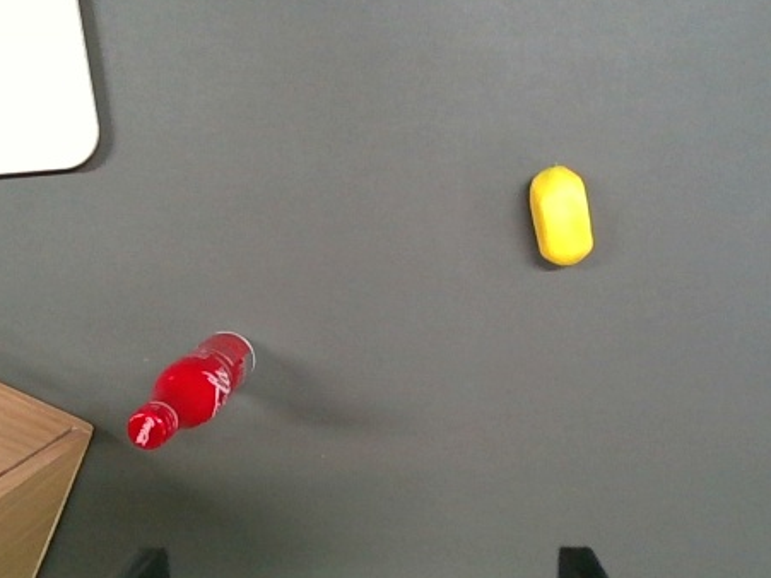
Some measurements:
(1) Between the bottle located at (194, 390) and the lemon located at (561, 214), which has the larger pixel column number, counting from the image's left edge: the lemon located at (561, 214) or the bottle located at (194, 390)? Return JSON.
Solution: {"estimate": "the lemon"}
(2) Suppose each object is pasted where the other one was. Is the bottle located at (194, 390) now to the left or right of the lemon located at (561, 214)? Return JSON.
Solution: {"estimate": "right"}
